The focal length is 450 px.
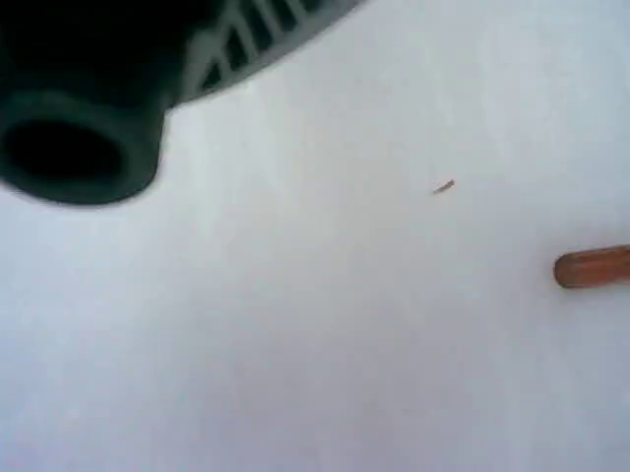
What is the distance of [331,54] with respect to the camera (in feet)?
0.719

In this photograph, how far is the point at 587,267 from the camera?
0.209m

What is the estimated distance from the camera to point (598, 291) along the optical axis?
215 millimetres

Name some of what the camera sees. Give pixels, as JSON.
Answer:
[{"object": "dark hollow sleeve", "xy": [77, 147]}]

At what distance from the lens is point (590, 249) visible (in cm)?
21.2

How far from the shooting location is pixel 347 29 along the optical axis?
0.709 ft
